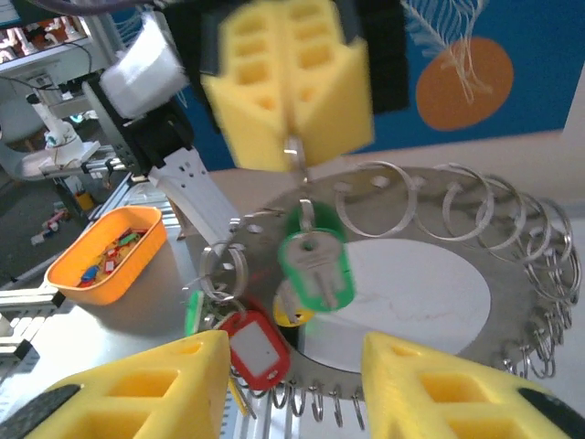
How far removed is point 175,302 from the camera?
0.67 meters

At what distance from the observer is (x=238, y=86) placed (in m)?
0.11

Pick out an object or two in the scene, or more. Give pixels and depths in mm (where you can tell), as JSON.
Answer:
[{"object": "red-headed key", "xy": [252, 349], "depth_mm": 145}, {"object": "green-headed key", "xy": [315, 265], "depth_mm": 110}, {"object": "yellowish-headed key", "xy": [288, 317]}]

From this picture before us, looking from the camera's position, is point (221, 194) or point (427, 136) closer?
point (221, 194)

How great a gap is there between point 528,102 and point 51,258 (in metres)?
2.55

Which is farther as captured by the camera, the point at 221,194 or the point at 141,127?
the point at 221,194

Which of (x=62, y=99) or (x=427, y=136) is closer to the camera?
(x=427, y=136)

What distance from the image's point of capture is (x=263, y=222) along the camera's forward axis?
120mm

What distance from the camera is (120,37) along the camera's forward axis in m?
0.62

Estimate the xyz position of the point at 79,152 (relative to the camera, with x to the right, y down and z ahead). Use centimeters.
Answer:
(-71.3, -22.8, 120.6)

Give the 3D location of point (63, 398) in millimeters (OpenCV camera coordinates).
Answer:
(-38, 30, 60)

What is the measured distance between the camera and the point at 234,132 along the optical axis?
0.12 meters

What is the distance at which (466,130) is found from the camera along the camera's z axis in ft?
2.22

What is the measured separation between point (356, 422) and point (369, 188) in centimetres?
44.7

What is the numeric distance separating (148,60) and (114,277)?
0.47m

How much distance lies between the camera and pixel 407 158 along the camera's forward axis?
0.72 metres

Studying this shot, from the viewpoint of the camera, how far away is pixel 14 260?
2303mm

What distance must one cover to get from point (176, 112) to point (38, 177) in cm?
131.3
